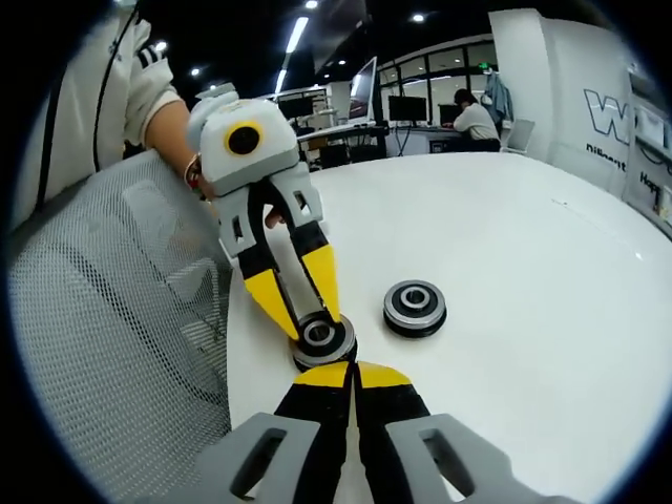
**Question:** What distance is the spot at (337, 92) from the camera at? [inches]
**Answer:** 166.8 in

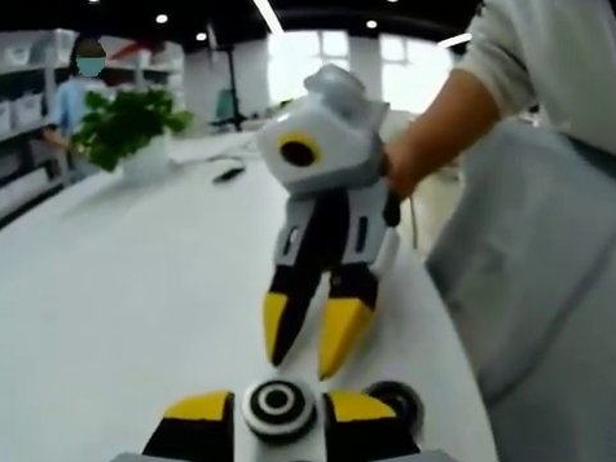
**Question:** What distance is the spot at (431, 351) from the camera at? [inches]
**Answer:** 7.2 in

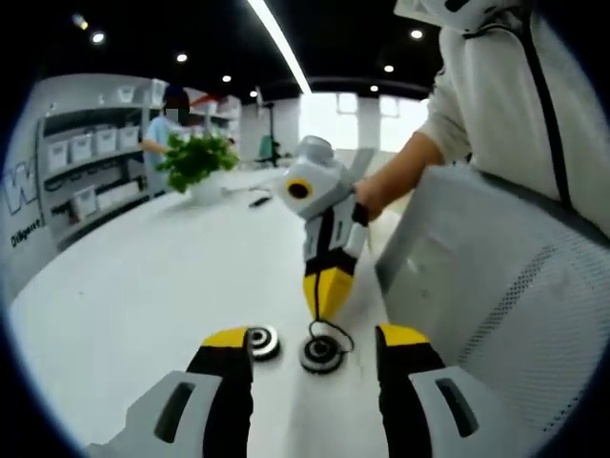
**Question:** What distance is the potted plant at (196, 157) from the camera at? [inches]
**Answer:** 25.7 in

